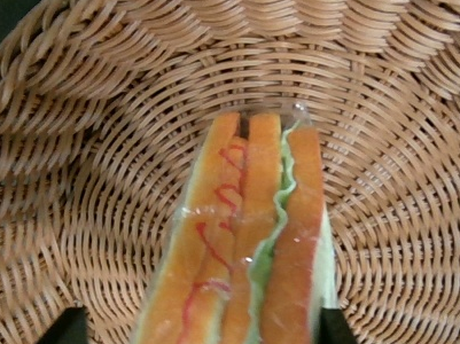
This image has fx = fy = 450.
Query: Distance the end effector must still advance to draw level with the basket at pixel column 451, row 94? (Unit: centimetres)
Result: Approx. 3.9 centimetres
Query: How far should you strafe to line up with the basket? (Unit: centimetres)
Result: Right 10.3 centimetres
